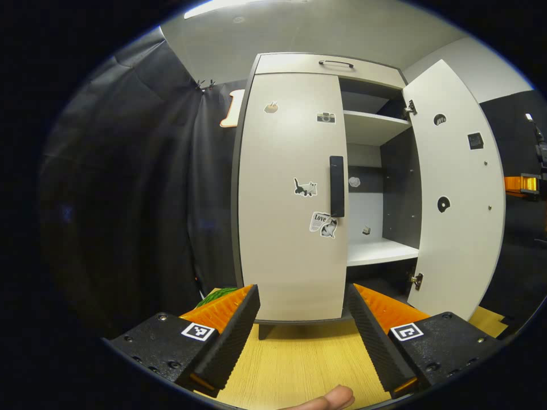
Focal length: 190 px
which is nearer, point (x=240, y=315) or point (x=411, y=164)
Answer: Point (x=240, y=315)
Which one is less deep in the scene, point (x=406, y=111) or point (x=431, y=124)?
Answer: Point (x=431, y=124)
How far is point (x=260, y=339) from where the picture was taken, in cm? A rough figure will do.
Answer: 40 cm
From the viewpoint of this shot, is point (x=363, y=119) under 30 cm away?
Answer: No
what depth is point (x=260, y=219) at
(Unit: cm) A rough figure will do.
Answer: 38 cm
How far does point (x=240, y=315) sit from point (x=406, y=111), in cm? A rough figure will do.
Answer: 64 cm
